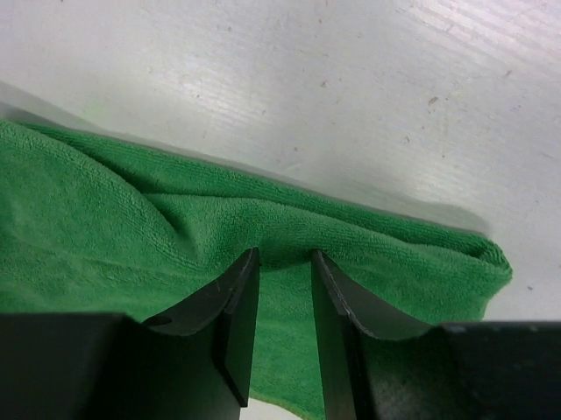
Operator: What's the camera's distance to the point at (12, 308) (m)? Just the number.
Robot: 0.221
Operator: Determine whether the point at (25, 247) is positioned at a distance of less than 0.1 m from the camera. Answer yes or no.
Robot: no
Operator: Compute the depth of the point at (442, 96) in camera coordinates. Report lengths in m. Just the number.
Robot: 0.135
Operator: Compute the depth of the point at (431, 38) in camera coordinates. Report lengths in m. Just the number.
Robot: 0.127
